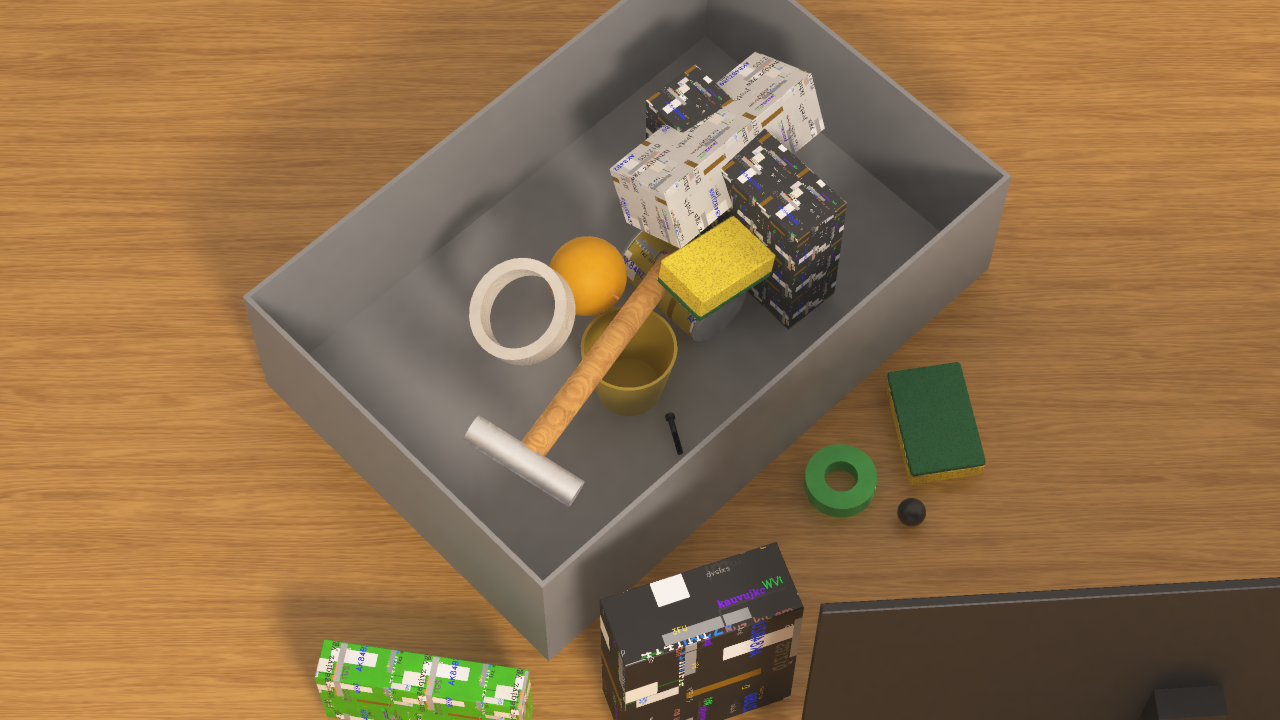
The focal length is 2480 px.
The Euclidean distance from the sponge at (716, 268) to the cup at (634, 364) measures 0.15 meters.
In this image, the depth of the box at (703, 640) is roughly 2.05 meters.
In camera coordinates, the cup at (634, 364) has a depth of 2.41 meters.
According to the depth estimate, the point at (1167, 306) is 2.45 meters from the camera.
